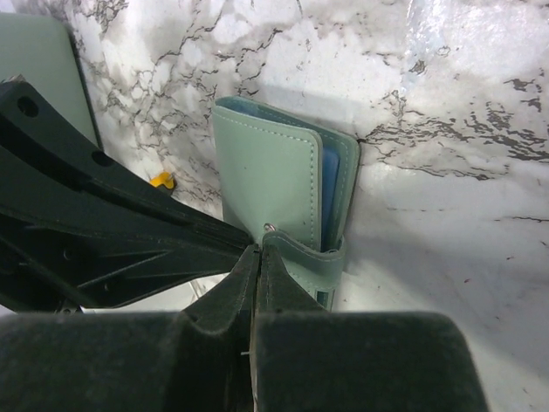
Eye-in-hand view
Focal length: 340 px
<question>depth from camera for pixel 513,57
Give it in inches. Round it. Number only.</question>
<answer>3</answer>
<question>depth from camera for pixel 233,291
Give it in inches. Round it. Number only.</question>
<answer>4</answer>
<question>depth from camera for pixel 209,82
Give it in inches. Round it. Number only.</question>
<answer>7</answer>
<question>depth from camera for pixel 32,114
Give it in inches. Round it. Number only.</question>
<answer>5</answer>
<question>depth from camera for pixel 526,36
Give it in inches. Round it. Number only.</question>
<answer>3</answer>
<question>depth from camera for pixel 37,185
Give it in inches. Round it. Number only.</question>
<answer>5</answer>
